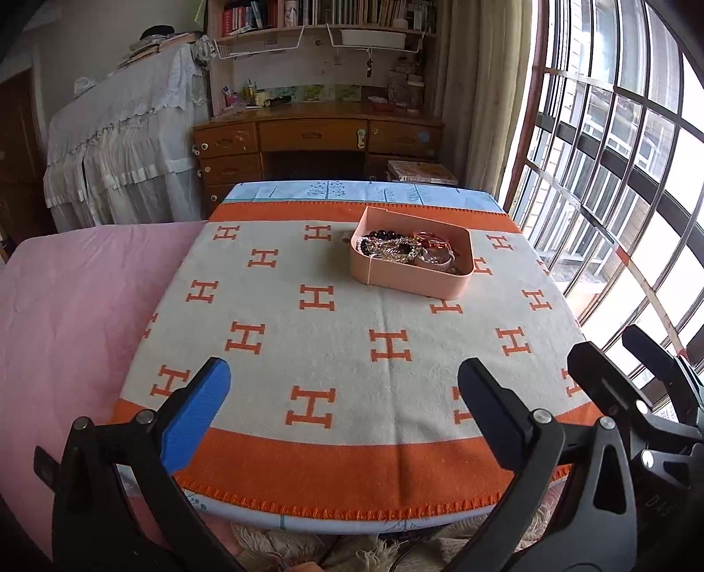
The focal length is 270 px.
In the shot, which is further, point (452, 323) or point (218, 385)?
point (452, 323)

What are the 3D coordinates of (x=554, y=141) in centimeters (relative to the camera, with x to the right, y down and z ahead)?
(71.0, -45.6, 62.5)

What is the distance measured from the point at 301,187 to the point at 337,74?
1.195m

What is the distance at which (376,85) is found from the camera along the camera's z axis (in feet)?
4.297

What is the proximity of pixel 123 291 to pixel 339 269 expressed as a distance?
56.5cm

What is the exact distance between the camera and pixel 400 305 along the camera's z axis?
351 millimetres

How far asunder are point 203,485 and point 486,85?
108.1 cm

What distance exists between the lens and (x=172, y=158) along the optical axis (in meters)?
1.053

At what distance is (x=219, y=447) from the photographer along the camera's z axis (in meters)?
0.209

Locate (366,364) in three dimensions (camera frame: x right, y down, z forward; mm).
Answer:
(24, 98, 288)

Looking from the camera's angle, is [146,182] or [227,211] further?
[146,182]

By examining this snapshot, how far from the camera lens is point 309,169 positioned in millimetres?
1289

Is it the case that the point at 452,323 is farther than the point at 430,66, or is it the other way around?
the point at 430,66

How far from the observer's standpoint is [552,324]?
0.319 m

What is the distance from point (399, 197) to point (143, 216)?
1452 mm

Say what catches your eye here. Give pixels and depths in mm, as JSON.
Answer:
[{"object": "orange-and-cream blanket", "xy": [335, 352], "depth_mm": 300}]

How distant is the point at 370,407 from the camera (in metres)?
0.252

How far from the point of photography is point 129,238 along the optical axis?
0.668m
